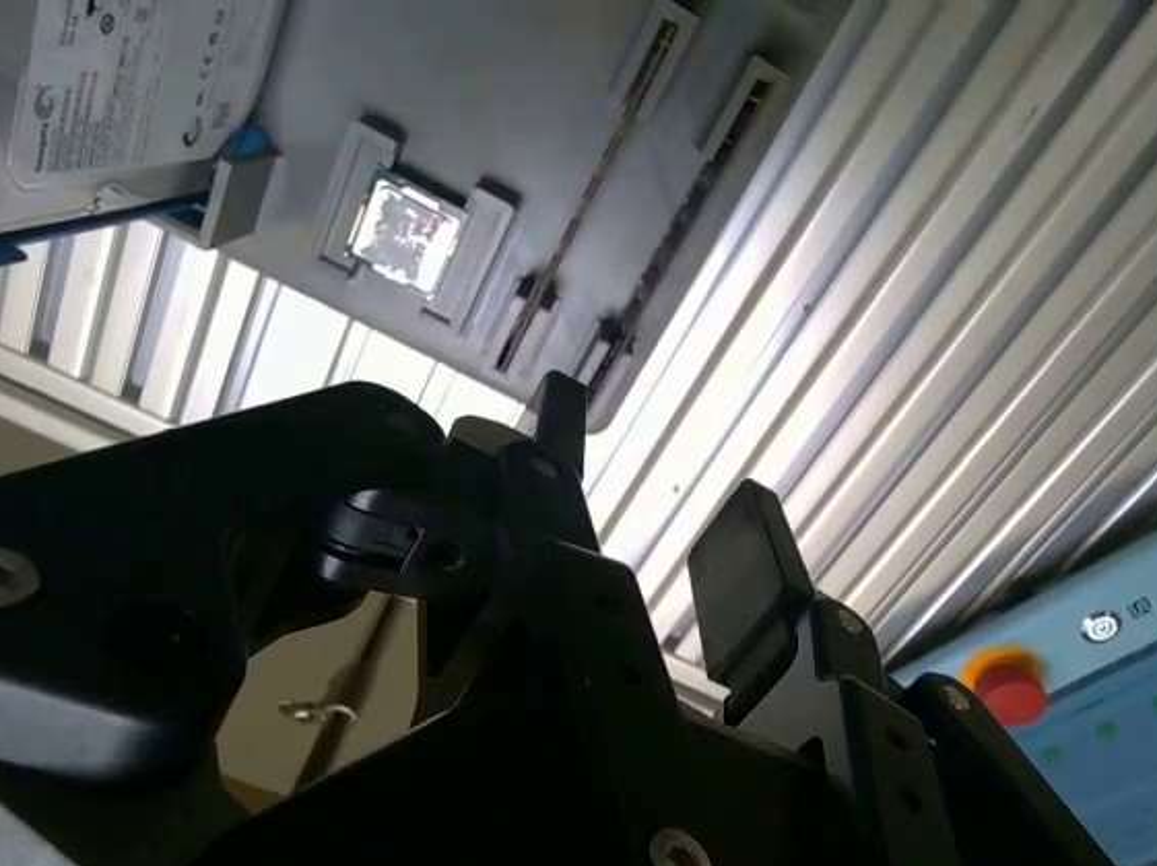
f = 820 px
If the red button located at (1011, 691) and the square silver processor chip located at (407, 236) were packed in a box in reverse order from how the photo shows them, which side would the red button located at (1011, 691) be on, left or right?
left
For someone facing the lens head-on, which arm, left or right, would have to reach across their body to touch the red button located at (1011, 691)?
right
